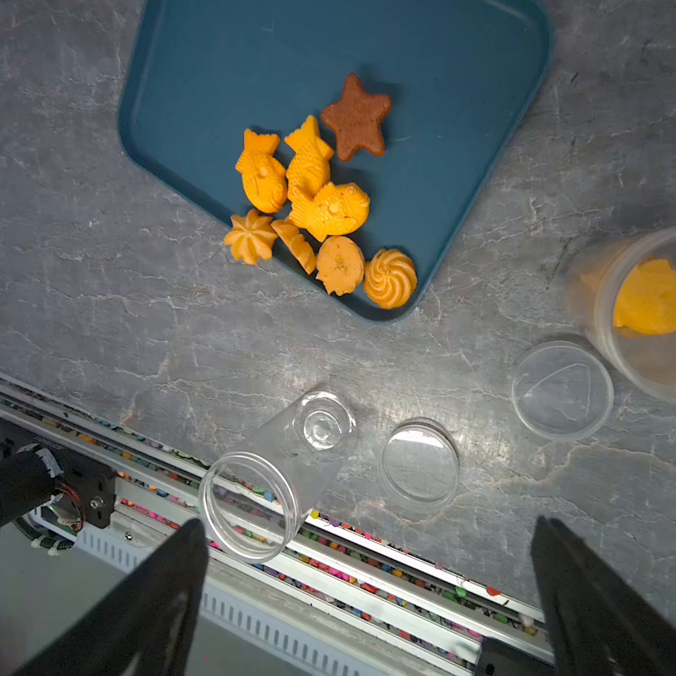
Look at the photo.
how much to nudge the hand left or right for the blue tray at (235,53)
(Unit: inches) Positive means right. -4.3
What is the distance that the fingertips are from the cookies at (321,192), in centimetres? 23.2
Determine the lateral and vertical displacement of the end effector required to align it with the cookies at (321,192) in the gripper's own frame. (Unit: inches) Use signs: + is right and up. -1.4, 1.9
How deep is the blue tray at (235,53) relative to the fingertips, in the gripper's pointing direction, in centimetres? 30.0
